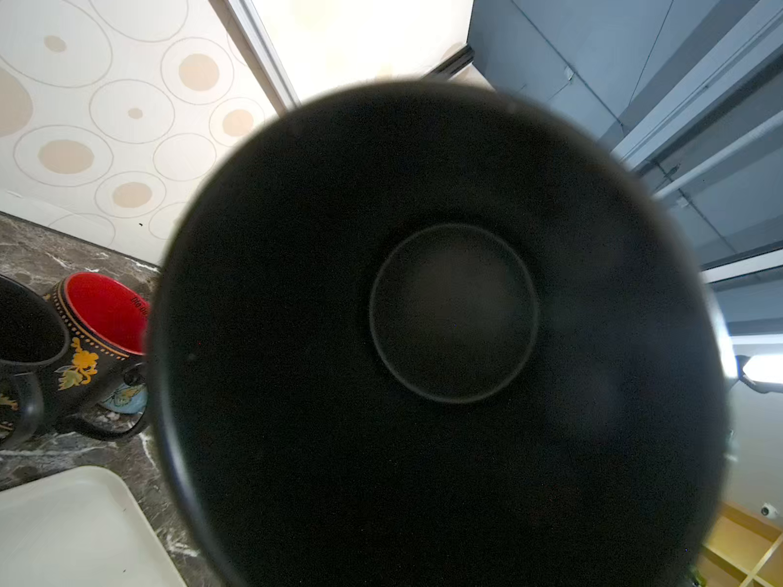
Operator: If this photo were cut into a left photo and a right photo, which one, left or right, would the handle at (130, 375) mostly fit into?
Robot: left
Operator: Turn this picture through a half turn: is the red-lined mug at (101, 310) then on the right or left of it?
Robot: right
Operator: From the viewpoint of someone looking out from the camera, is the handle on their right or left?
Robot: left
